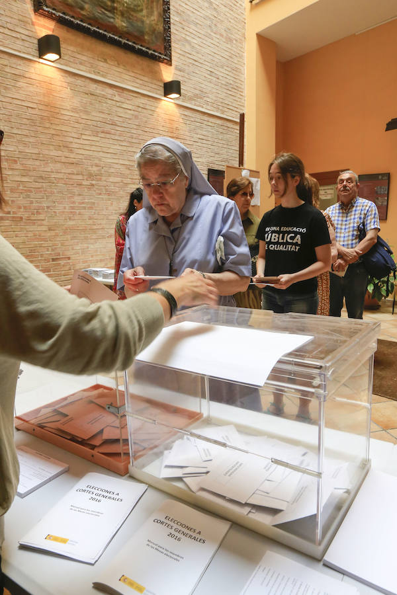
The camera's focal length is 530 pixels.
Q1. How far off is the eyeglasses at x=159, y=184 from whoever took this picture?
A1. I'd say 1792 millimeters.

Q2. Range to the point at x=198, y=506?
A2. About 1141 millimeters.

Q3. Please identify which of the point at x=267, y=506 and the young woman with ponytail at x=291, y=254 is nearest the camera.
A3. Looks like the point at x=267, y=506.

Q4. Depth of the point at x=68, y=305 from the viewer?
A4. Approximately 866 millimeters.

